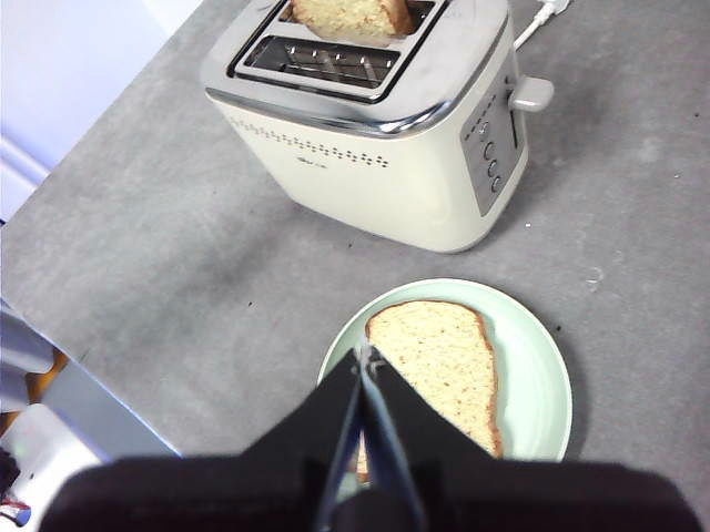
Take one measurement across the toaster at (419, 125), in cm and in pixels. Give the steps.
Real size ≈ 25.3 cm
Opposite edges: (232, 125), (525, 125)
Size in the image = 525 - 232 = 293 px
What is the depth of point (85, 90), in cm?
135.4
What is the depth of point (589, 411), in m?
0.371
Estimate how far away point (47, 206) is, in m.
0.749
